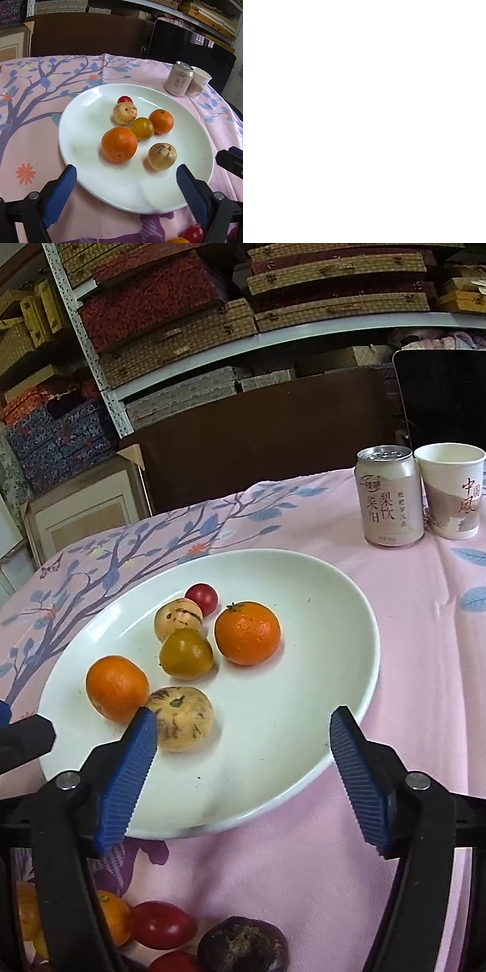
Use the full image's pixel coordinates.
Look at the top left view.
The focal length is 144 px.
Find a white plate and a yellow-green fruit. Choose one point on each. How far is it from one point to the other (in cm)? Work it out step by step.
White plate: pixel (86, 119), depth ≈ 23.4 cm
Yellow-green fruit: pixel (142, 128), depth ≈ 21.5 cm
Offset in the image plane ≈ 9.1 cm
Depth offset = 23.4 − 21.5 = 1.9 cm
Distance = √(offset in the image plane² + depth offset²) = √(9.1² + 1.9²) = 9.3 cm
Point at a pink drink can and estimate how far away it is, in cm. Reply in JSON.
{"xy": [179, 78], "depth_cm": 35.2}
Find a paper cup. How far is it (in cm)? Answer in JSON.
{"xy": [199, 82], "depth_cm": 36.4}
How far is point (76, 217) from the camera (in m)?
0.14
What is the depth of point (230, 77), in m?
1.23
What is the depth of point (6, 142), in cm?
17.7
